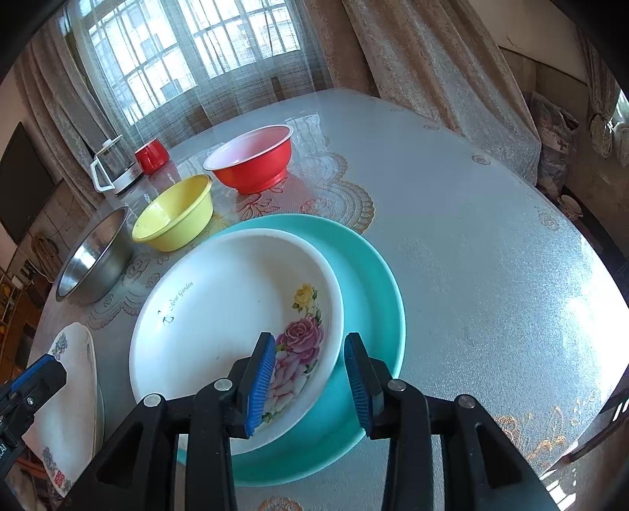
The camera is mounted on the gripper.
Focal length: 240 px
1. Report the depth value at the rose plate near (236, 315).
Close to 160 mm.
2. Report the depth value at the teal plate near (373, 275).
Close to 148 mm.
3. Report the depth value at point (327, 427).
Close to 102 mm.
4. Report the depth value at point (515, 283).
Close to 126 mm.
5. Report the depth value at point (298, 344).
Close to 134 mm.
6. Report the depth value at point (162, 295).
Close to 164 mm.
